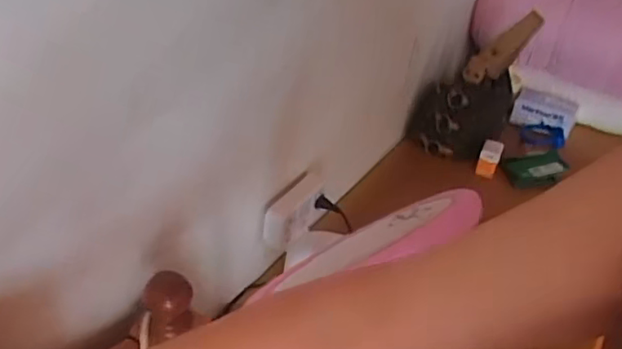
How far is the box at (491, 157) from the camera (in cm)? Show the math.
Edges: (495, 140), (483, 177)
Real span ≈ 8.8 cm
Span in pixels = √((495 − 483)² + (177 − 140)²) = 39 px
Focal length ≈ 610 px
Depth = focal length × real span ÷ span in pixels = 610 × 8.8 ÷ 39 = 137.6 cm
